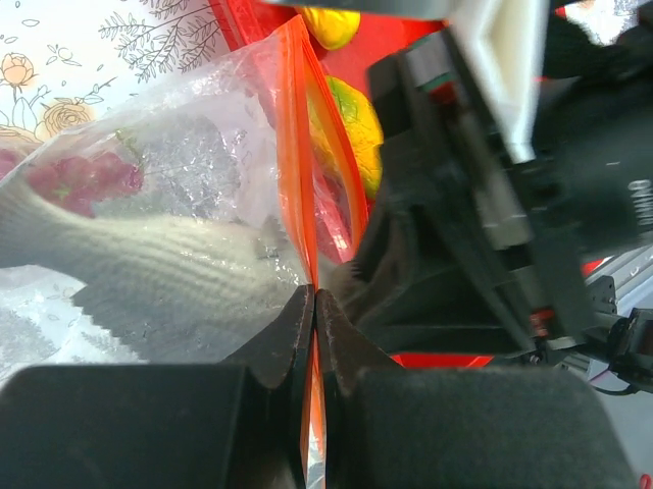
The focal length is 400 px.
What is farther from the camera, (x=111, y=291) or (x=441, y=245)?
(x=111, y=291)

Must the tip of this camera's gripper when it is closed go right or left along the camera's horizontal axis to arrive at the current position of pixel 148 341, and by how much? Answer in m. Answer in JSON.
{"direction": "left", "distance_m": 0.067}

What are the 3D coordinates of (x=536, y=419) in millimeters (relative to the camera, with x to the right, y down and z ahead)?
(16, 13, 30)

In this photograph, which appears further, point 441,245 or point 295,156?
point 295,156

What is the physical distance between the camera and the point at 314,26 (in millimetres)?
296

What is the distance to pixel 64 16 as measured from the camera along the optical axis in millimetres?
253

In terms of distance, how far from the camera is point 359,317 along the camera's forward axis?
0.515 ft

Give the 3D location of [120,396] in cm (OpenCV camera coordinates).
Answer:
(-1.5, 1.2, 3.1)

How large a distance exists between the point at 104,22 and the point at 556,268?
303 mm

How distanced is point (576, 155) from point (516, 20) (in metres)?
0.040

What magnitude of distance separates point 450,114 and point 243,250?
9.6cm

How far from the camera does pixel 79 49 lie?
0.848 feet

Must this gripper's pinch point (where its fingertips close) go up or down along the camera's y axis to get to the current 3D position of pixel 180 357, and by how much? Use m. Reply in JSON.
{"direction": "down", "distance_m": 0.026}

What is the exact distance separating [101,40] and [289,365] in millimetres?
283

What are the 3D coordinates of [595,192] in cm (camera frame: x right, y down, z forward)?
(6.7, -1.4, 9.6)

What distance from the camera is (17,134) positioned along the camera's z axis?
0.818ft

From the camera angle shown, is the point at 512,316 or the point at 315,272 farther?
the point at 315,272

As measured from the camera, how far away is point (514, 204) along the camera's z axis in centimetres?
7.8

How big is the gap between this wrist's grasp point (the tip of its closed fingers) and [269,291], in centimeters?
2.0

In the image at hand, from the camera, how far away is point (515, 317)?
0.126 meters

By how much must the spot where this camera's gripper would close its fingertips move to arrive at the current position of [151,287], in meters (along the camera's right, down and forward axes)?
(-0.063, -0.003, 0.004)

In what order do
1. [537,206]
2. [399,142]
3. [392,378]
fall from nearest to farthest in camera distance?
[392,378] → [537,206] → [399,142]

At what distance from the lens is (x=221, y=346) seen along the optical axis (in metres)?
0.159

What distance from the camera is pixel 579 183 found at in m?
0.096

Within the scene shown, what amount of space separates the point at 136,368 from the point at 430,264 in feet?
0.305

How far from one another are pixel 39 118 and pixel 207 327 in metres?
0.201

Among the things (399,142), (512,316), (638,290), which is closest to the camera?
(399,142)
